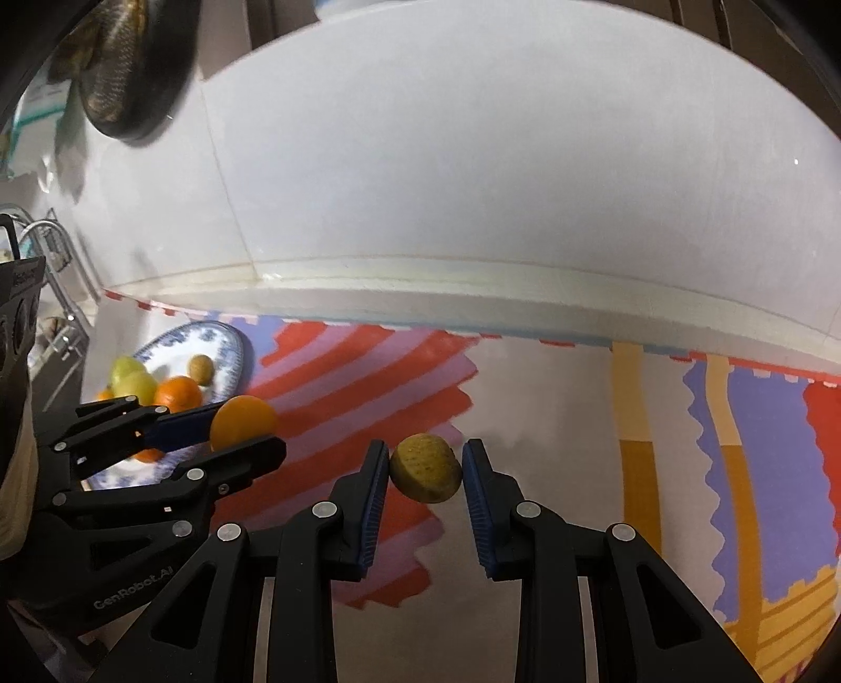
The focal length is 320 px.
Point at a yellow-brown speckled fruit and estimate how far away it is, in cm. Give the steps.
Pixel: (426, 467)
Endpoints: (402, 440), (448, 499)
Apparent size = sqrt((448 - 402)**2 + (499 - 440)**2) = 75 px
True size ~ 2.9 cm
Distance from the camera = focal length * true size / apparent size = 320 * 2.9 / 75 = 12.4 cm
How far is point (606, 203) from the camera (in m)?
0.16
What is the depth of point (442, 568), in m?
0.14
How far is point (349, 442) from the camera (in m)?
0.19
